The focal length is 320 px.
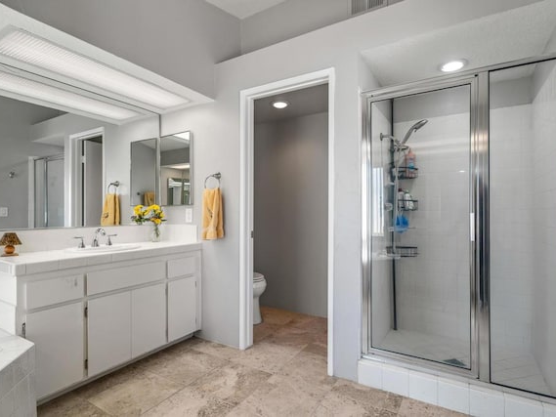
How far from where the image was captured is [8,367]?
143 centimetres

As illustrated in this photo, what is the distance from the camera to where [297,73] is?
7.82ft

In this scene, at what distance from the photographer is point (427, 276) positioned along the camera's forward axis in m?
2.34

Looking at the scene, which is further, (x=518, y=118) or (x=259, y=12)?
(x=259, y=12)

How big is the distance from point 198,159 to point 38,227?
130 cm

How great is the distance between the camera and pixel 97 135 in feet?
8.84

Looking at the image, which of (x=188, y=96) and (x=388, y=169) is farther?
(x=188, y=96)

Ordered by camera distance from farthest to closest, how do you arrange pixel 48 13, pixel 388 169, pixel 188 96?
1. pixel 188 96
2. pixel 388 169
3. pixel 48 13

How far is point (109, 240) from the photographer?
261 centimetres

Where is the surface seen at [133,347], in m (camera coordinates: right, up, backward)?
(-1.04, -1.00, -2.31)

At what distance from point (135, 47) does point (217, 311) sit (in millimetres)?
2138

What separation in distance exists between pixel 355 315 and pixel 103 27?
2.45 meters

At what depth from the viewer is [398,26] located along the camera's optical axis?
200 cm

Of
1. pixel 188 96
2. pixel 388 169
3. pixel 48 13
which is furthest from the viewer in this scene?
pixel 188 96

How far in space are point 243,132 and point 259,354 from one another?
1834mm

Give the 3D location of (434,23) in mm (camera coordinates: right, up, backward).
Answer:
(943, 1114, -1896)

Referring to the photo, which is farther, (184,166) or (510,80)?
(184,166)

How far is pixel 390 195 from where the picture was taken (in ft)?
7.61

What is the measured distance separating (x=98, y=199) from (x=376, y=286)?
2.34m

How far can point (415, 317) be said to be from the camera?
7.71 ft

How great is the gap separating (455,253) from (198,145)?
89.5 inches

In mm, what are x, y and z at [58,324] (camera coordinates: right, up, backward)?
(-1300, -688, -1906)

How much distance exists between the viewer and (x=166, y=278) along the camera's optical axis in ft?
8.48
